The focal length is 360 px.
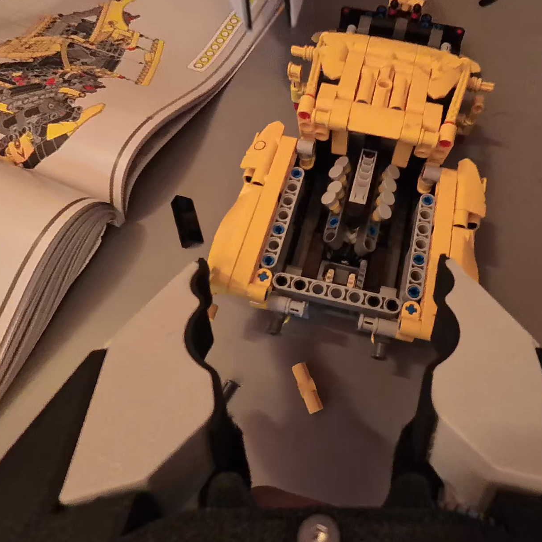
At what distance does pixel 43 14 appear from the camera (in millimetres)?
312

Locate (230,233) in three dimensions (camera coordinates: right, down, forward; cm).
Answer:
(-1.6, -1.6, 16.4)

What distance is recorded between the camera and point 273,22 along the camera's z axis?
295mm

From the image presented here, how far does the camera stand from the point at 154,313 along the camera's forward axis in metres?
0.105

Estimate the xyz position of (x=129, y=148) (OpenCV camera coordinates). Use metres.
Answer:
(-0.073, -0.066, 0.216)

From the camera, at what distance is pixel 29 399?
0.626 ft

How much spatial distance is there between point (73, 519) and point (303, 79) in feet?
0.889

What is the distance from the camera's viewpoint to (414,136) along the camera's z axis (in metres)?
0.151

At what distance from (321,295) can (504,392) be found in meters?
0.086

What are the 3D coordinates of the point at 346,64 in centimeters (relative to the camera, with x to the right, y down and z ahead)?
(3.8, -9.6, 17.0)

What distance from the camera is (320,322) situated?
187 millimetres

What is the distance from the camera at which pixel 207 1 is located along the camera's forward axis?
30.9 centimetres

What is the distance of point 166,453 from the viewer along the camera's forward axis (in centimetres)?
6.6

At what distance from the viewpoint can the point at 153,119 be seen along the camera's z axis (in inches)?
8.90

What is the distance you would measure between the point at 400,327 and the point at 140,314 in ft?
0.310
